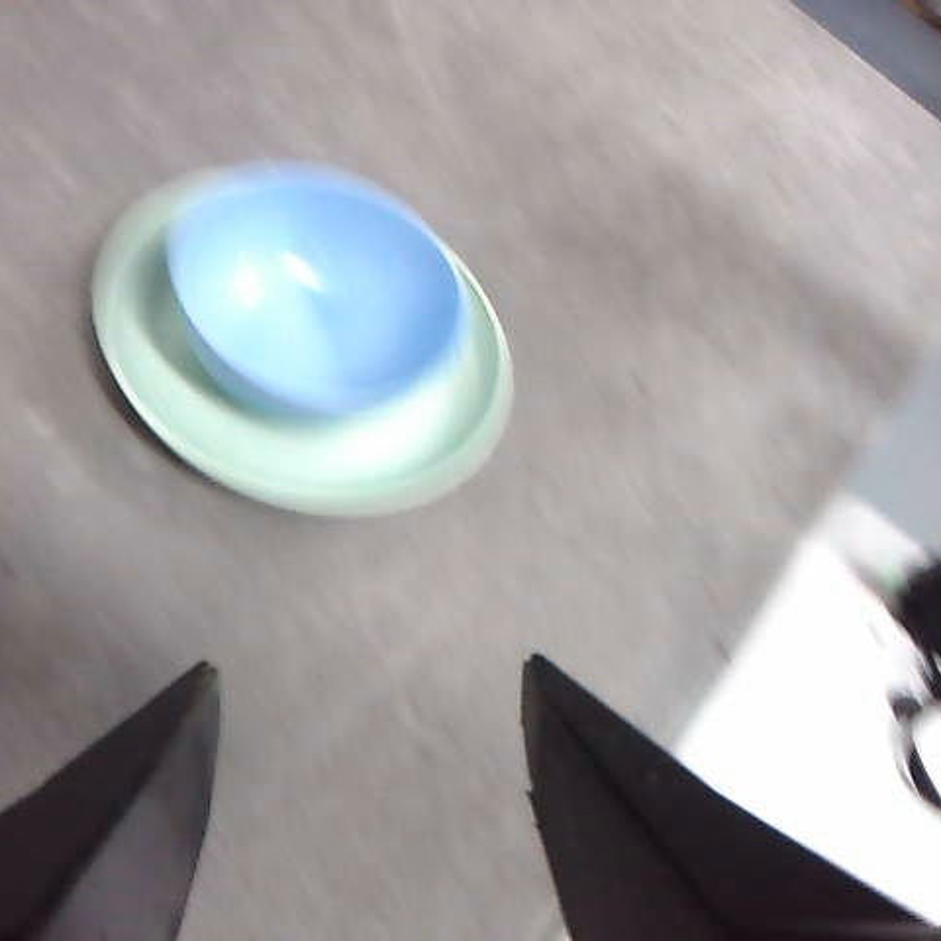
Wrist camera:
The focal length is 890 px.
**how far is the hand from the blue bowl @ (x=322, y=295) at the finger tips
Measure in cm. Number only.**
35.1

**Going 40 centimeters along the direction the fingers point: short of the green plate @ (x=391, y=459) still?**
No

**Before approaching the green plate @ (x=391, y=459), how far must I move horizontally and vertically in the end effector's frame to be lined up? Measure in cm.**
0.7 to the right / 7.3 down

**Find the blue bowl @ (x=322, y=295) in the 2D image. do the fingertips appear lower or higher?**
Lower

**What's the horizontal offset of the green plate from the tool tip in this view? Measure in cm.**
0.7 to the right

